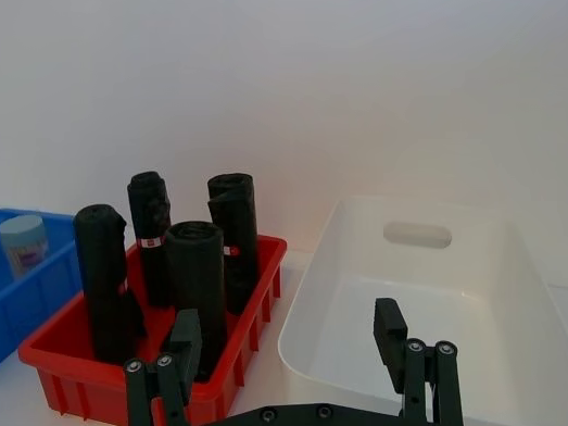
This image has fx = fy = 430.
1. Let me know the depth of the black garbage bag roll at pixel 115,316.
39.2 cm
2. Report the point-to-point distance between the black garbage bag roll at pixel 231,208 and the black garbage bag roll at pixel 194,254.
10.5 cm
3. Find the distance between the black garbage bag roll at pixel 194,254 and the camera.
32.9 cm
